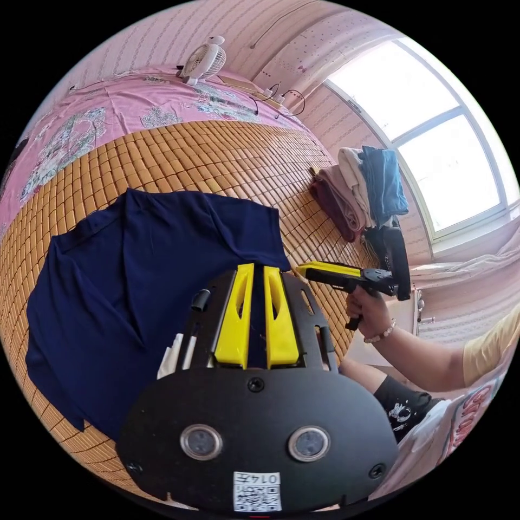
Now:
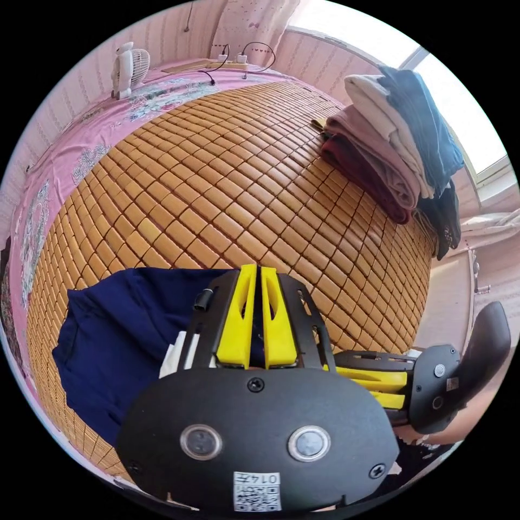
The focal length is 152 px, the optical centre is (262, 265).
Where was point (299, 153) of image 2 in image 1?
[295, 185]
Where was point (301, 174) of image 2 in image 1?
[292, 198]
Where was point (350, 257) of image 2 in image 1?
[314, 246]
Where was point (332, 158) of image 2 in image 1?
[315, 193]
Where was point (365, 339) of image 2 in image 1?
[320, 298]
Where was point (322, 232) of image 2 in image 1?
[300, 228]
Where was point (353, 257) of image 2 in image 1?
[316, 247]
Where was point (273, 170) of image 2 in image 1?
[281, 189]
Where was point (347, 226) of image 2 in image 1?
[314, 231]
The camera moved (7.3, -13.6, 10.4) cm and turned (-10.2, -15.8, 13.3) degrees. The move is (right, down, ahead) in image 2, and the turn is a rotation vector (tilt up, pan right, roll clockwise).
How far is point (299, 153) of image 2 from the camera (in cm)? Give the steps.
Match in image 1: (295, 185)
Lens distortion: too large to triangulate
Depth ~ 22.4 cm
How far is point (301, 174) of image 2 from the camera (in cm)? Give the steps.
Match in image 1: (292, 198)
Lens distortion: too large to triangulate
Depth ~ 21.3 cm
